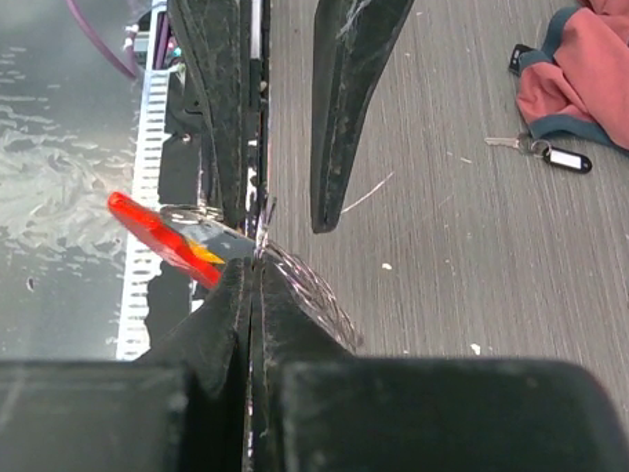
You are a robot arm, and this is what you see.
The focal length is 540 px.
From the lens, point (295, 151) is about 55.5 cm away.
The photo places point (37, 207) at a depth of 52.9 cm.
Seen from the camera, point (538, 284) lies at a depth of 52.4 cm.
